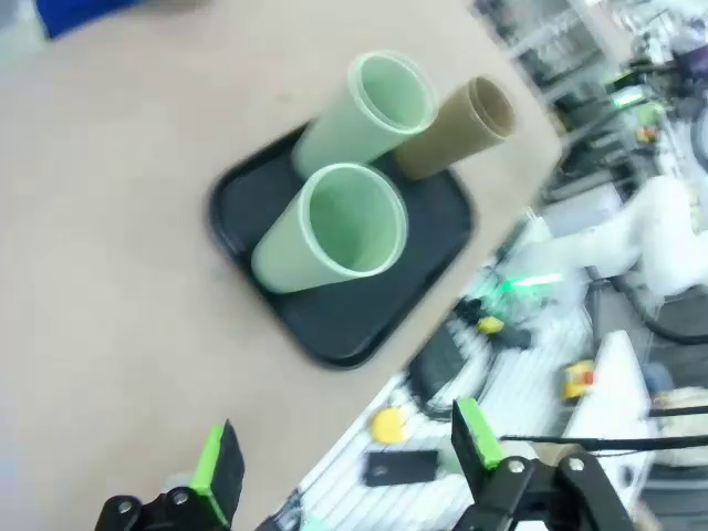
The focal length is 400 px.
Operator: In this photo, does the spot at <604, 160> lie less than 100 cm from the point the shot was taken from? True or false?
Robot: false
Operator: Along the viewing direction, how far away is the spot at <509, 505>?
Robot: approx. 8.0 cm
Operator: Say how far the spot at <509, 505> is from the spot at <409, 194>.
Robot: approx. 49.5 cm
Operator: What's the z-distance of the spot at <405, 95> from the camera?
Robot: approx. 36.2 cm
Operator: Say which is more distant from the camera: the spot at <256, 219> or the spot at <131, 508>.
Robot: the spot at <256, 219>
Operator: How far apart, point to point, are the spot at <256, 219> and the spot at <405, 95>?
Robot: approx. 19.8 cm
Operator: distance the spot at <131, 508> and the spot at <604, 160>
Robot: approx. 270.1 cm
